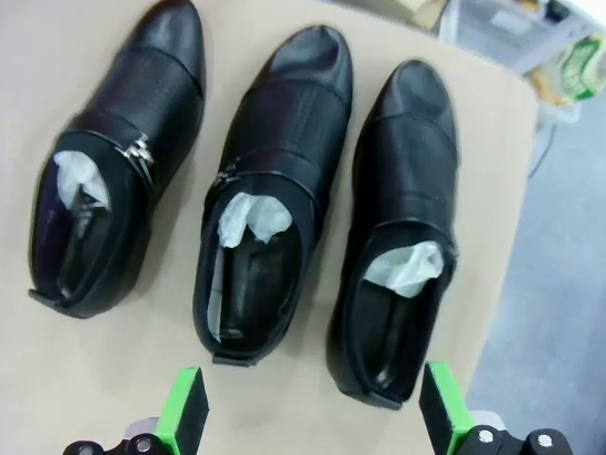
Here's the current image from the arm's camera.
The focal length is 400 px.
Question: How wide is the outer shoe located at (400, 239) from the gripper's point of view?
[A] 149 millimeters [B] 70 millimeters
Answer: B

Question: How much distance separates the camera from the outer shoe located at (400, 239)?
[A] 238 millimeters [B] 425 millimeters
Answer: A

